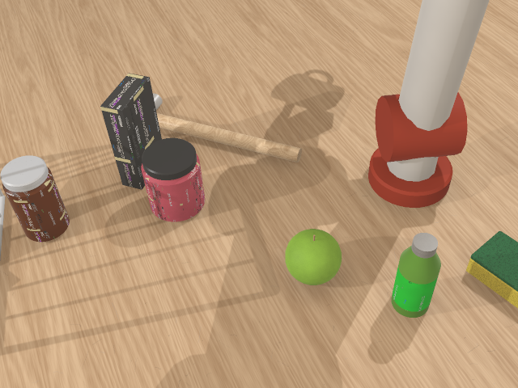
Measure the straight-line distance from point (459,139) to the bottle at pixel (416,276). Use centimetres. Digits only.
24.0

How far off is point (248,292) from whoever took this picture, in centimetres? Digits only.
85.4

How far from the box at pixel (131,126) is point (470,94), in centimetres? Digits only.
64.4

